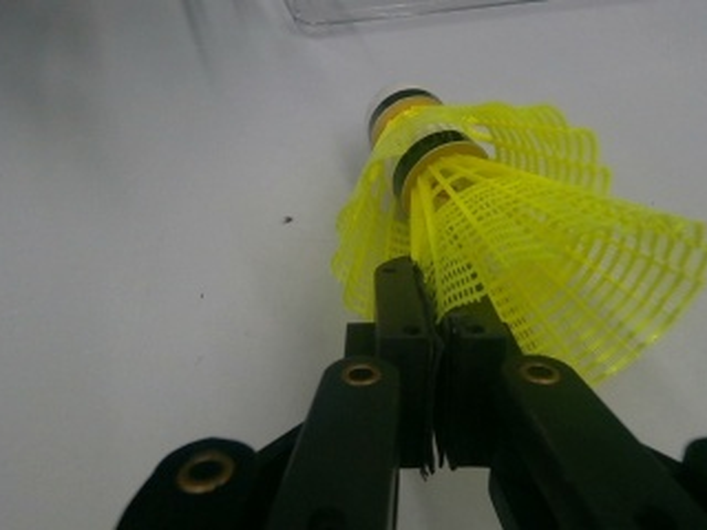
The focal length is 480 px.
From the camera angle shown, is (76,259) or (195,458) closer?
(195,458)

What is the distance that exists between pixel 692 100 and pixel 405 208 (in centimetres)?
17.5

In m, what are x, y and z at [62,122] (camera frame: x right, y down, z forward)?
(-0.098, -0.048, 0.167)

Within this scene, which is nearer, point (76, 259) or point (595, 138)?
point (76, 259)

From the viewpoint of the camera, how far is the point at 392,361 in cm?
7.3

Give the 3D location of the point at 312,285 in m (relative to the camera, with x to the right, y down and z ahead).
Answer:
(-0.011, 0.006, 0.135)

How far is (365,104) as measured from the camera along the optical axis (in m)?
0.183

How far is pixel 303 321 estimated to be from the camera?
0.130 meters

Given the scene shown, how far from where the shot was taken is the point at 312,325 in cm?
12.9

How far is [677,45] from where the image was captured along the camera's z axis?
0.735ft

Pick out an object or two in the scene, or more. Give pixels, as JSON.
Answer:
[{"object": "yellow mesh", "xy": [529, 241]}]

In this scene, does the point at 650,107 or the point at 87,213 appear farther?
the point at 650,107

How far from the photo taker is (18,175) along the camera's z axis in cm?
15.3

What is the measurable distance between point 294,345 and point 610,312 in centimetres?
8.1

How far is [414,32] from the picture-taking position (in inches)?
8.41

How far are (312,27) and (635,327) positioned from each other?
174mm

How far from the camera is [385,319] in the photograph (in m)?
0.077

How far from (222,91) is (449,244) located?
12.9 centimetres
